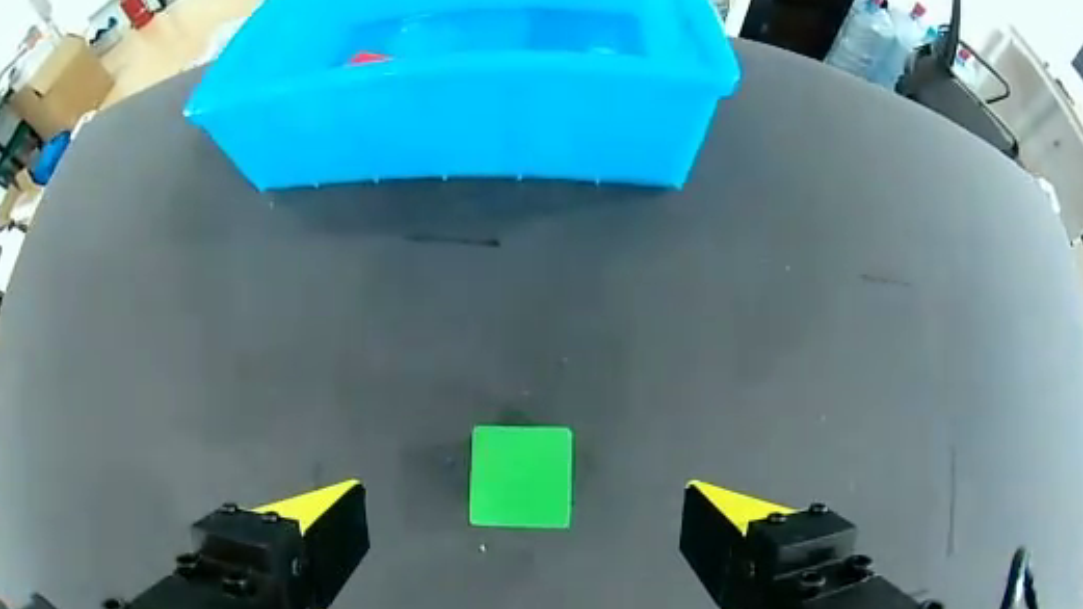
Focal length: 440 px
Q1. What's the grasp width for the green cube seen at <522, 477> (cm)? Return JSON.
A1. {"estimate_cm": 2.9}

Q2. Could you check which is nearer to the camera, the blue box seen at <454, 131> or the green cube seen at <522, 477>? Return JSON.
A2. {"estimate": "green cube"}

